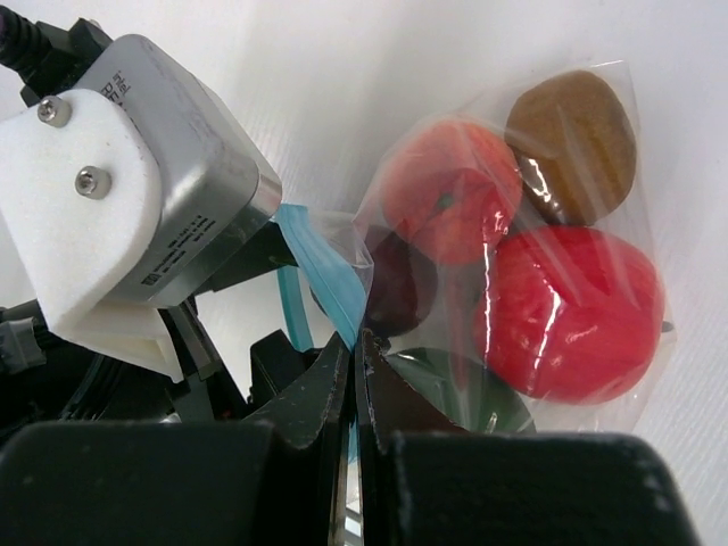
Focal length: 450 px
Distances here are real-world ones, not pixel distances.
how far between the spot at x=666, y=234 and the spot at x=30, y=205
257 millimeters.
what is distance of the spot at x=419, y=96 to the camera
247 millimeters.
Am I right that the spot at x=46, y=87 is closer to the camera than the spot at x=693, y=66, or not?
Yes.
